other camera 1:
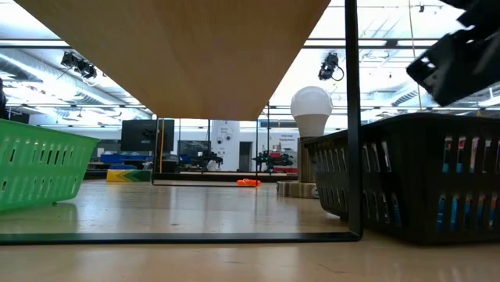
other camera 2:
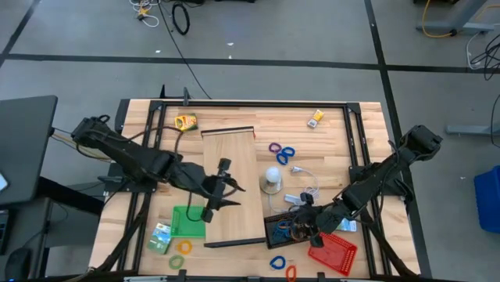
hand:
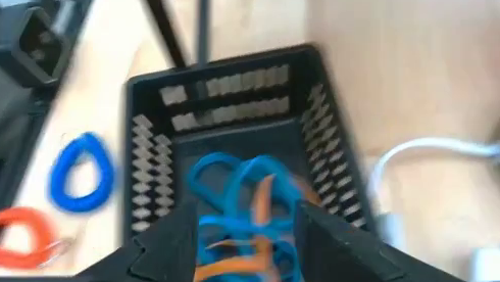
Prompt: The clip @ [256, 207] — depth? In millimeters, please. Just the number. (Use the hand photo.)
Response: 177

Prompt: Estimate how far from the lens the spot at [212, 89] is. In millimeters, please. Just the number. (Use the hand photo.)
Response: 201

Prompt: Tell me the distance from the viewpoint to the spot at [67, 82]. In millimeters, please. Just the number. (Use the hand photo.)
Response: 265

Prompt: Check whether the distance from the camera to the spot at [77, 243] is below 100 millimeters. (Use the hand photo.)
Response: No

